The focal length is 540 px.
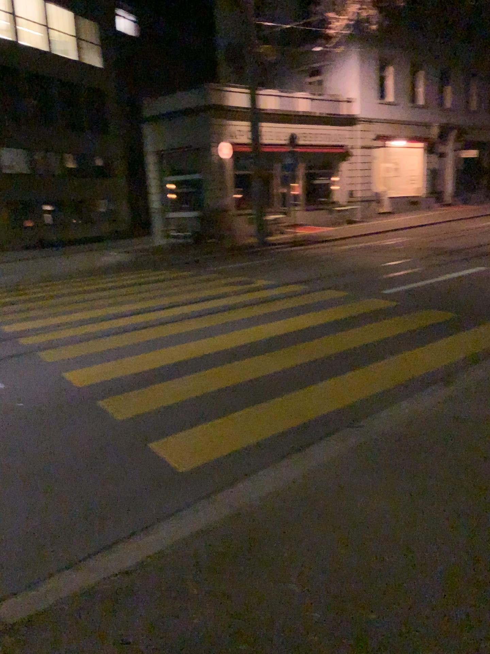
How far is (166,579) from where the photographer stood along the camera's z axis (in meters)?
2.50

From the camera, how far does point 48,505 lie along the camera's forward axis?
131 inches

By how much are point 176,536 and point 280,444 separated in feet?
4.17

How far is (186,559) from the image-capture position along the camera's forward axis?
8.74ft

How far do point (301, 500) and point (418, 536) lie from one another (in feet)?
2.28

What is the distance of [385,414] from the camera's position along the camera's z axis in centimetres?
436

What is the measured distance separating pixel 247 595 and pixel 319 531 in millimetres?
601

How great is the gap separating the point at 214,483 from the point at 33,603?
1330 millimetres

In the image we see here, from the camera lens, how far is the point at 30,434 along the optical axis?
4250mm

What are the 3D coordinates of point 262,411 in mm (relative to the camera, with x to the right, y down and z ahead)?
(158, 763, 4531)

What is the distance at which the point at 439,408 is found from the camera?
4.33 meters

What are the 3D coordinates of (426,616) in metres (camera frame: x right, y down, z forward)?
(0.72, 1.17, 2.14)

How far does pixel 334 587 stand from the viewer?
92.5 inches

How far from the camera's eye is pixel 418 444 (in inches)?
147

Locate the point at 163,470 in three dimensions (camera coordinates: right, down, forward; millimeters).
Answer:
(-548, 1021, 3695)

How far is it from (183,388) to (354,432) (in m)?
1.65

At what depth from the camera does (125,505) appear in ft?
10.8
